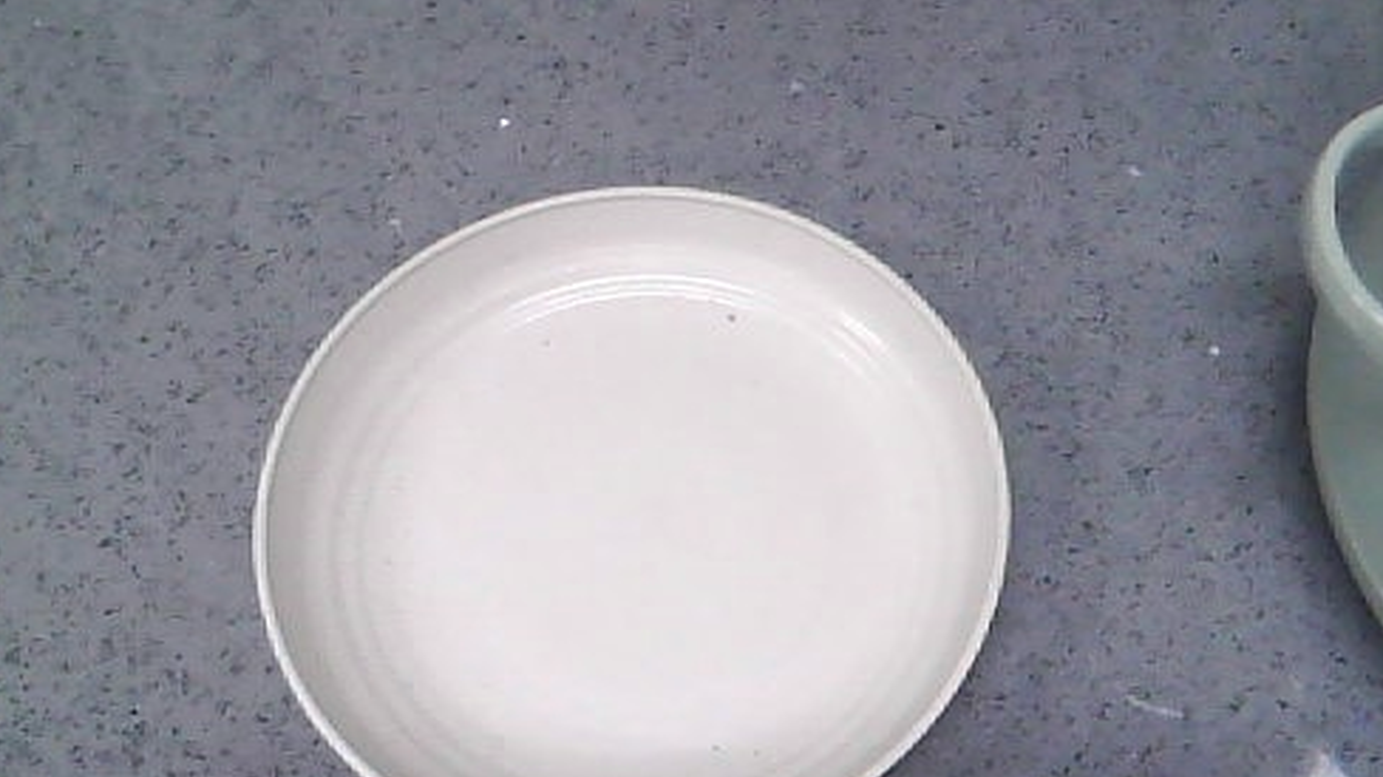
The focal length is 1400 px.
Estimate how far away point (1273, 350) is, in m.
0.42
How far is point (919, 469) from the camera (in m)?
0.39
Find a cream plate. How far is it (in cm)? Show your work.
Pixel: (636, 509)
Opposite edges: (256, 528), (1007, 528)
Span in the image = 1007 − 256 = 751 px
True span ≈ 19.2 cm
Depth = focal length × true span / span in the image = 1400 × 19.2 / 751 = 35.8 cm
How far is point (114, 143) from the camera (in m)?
0.44
